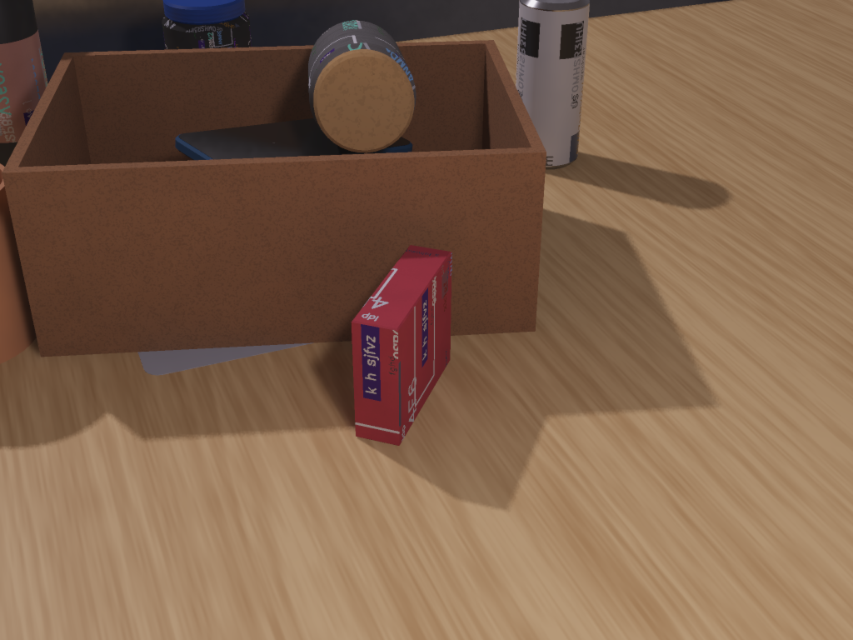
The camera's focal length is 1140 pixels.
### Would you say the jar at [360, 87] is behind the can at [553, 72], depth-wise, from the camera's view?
No.

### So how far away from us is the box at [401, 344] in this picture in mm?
581

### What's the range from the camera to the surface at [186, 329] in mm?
682

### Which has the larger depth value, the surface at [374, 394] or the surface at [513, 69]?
surface at [513, 69]

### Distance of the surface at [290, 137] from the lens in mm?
739

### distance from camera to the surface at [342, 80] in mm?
673

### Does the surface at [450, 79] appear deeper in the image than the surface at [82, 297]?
Yes.

